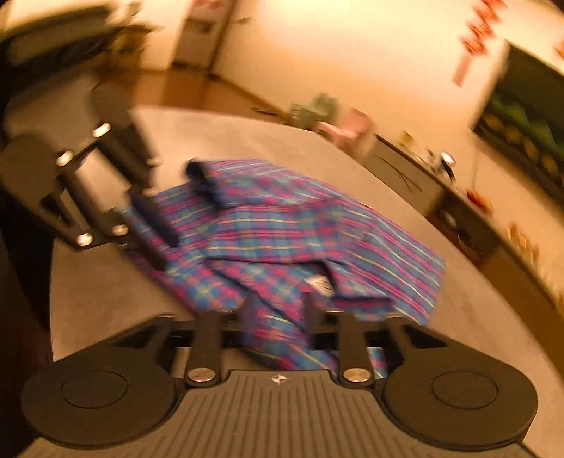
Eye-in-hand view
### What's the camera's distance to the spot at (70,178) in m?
approximately 0.13 metres

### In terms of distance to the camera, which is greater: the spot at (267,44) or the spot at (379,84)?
the spot at (267,44)

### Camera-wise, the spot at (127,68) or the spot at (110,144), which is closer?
the spot at (110,144)

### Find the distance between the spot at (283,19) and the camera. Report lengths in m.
approximately 2.49 metres

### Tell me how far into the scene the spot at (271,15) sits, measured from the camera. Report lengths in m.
approximately 2.67 metres

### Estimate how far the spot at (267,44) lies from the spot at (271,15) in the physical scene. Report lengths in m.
approximately 0.54 metres

